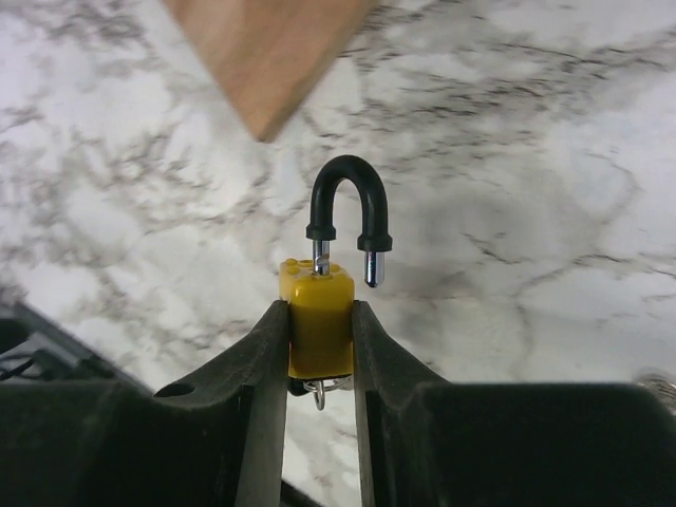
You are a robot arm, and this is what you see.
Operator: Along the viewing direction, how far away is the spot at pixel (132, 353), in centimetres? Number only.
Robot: 38.3
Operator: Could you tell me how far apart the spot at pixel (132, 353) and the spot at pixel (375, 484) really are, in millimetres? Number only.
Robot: 374
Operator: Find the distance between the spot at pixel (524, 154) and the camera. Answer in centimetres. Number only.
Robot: 17.6
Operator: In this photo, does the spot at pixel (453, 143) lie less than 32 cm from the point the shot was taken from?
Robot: Yep
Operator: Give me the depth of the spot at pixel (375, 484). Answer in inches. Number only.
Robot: 2.8
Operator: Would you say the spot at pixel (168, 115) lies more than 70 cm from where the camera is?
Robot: Nope
